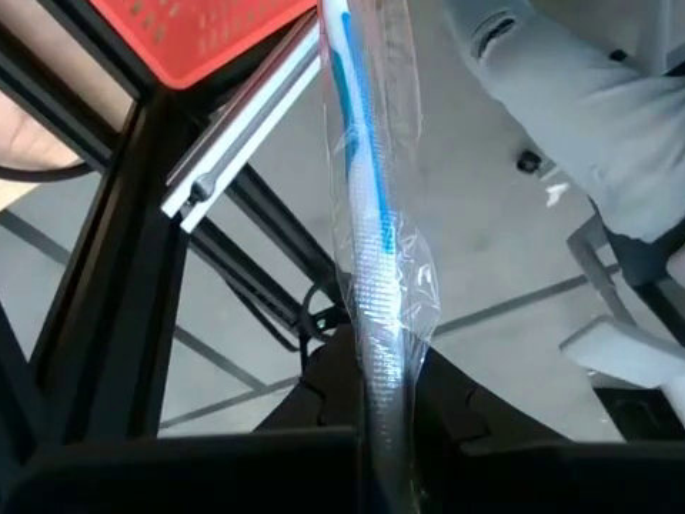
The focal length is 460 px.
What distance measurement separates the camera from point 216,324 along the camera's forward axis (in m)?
1.876

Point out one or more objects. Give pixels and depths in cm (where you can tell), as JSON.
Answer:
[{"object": "wrapped blue toothbrush", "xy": [384, 386], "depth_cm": 7.9}, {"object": "clear wrapper", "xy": [364, 214]}]

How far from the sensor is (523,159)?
1.517 m

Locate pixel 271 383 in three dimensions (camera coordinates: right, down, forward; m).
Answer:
(-0.354, 0.631, 2.293)

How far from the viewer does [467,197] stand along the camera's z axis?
5.348ft

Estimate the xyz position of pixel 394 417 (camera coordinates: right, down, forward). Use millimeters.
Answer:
(9, 27, 77)

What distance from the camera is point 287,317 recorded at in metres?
0.404

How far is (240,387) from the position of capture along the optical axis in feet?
7.510

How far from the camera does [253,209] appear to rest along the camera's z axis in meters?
0.326

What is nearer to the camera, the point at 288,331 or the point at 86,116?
the point at 86,116

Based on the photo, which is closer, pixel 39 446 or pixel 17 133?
pixel 39 446

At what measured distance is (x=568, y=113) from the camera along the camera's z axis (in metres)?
0.667

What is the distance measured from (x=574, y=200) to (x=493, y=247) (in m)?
0.336

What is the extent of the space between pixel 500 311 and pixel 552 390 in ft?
3.359

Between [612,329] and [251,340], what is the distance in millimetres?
1564

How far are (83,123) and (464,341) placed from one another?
2228 millimetres

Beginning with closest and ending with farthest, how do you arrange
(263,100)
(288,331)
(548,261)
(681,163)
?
(263,100), (288,331), (681,163), (548,261)

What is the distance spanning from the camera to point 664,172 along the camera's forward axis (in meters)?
0.658
